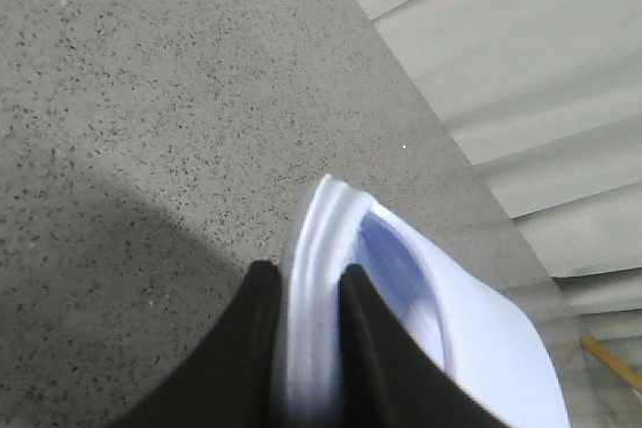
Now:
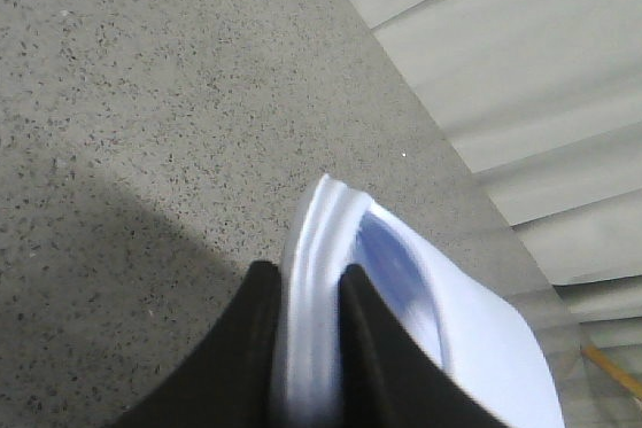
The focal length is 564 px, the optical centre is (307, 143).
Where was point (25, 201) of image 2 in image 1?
[24, 191]
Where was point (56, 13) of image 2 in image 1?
[55, 2]
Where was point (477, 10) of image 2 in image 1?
[478, 2]
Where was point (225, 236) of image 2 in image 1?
[225, 228]
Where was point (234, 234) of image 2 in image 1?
[234, 225]
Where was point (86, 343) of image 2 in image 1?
[86, 334]
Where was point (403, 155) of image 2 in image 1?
[403, 147]
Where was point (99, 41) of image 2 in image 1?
[98, 31]
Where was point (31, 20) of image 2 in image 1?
[29, 9]
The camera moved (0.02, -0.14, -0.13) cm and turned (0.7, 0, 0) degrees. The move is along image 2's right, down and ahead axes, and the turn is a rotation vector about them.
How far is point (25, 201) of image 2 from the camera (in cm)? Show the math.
Same point in image 1: (24, 191)
Lens distortion: small
With the camera's turn undone = (24, 191) rotated by (-0.7, 0, 0) degrees = (24, 198)
Shift in y = 198 - 201 = -3 px, too small to triangulate
Estimated depth ≈ 22.8 cm
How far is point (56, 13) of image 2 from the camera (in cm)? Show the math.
Same point in image 1: (55, 2)
Lens distortion: small
With the camera's turn undone = (55, 2) rotated by (-0.7, 0, 0) degrees = (56, 9)
Shift in y = 9 - 13 = -4 px, too small to triangulate
Estimated depth ≈ 26.7 cm
